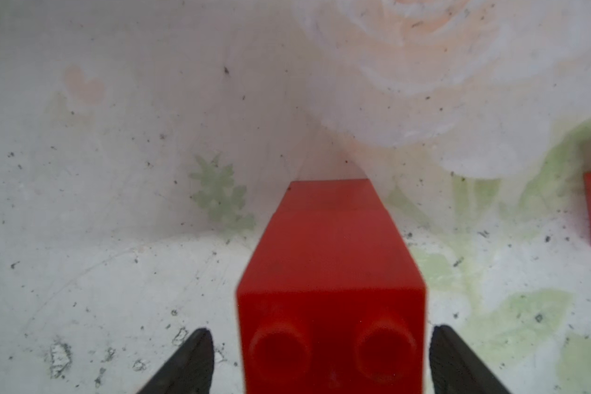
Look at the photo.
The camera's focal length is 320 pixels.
The gripper-frame vertical offset from the gripper line to the red lego brick at pixel x=331, y=293 comes out to 1.9 inches up.
The scene depth at the red lego brick at pixel x=331, y=293 is 2.0 inches.
